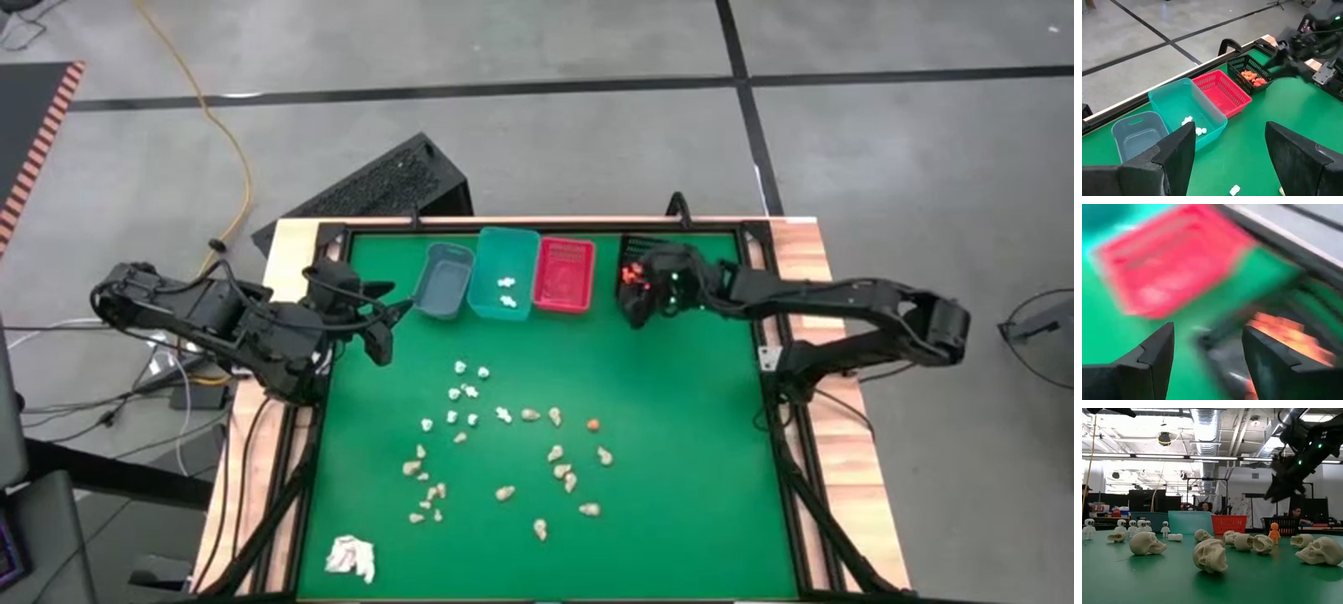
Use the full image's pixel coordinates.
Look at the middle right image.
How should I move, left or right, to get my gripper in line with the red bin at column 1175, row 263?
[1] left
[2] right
1

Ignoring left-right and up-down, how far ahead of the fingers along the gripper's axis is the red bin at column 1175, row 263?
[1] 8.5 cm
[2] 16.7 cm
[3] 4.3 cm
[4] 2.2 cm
2

